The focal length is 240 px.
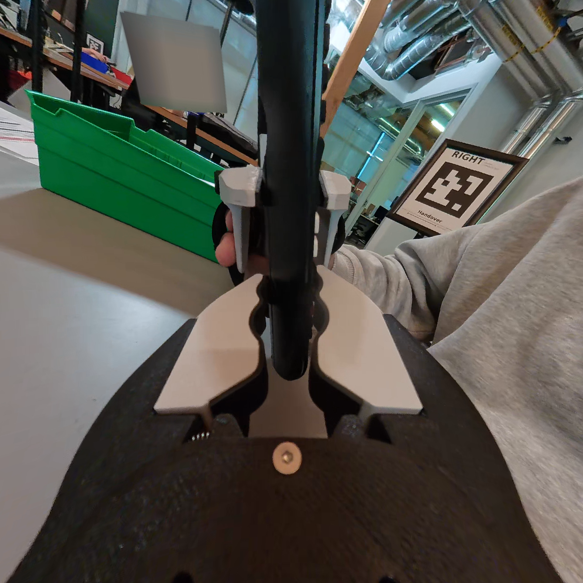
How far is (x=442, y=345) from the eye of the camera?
0.30 metres

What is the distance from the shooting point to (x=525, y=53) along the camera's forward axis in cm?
200.1

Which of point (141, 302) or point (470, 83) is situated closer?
point (141, 302)

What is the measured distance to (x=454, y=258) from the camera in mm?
350

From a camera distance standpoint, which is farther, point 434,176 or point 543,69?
point 543,69

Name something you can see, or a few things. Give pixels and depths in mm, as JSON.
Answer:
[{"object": "framed marker sign", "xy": [454, 189], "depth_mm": 772}, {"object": "black remote control", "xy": [290, 126], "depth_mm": 85}, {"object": "grey table", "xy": [63, 331], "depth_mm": 173}, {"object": "green bin", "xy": [110, 164], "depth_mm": 291}]

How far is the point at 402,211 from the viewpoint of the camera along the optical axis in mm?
838

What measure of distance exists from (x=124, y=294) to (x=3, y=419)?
0.12 m

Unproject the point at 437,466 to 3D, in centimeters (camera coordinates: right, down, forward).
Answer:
(3.1, 3.7, 5.2)

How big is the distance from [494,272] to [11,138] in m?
0.72

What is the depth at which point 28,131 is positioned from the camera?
43.2 centimetres

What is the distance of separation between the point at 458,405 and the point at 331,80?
10.286ft

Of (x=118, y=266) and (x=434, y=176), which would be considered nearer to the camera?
(x=118, y=266)

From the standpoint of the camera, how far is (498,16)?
1.87 m

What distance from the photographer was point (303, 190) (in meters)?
0.10

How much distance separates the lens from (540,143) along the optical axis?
7.177ft

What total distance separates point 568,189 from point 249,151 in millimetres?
1619

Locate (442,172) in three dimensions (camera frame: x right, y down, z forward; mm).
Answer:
(495, -390, 799)
